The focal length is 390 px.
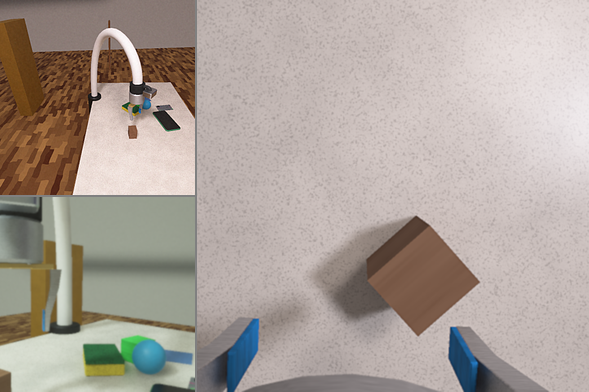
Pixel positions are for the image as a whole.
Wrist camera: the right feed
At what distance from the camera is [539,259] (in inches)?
9.23

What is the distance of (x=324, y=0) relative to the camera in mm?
218

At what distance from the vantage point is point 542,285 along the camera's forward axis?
0.235 metres

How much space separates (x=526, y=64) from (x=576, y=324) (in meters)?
0.155

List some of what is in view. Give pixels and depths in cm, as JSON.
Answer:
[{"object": "block", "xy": [419, 274], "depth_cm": 18.1}]

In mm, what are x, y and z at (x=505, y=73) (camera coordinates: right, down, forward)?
(64, -71, 228)

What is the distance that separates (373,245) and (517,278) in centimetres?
8.7

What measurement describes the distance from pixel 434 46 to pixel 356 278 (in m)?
0.141

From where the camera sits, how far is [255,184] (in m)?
0.220

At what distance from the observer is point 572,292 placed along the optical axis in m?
0.237

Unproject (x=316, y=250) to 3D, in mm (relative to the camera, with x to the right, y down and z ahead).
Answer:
(-45, 32, 224)

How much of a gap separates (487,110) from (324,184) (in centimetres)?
10.4

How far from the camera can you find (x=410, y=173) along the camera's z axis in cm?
22.6

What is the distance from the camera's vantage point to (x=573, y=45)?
9.05 inches

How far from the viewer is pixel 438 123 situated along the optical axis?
0.742 ft
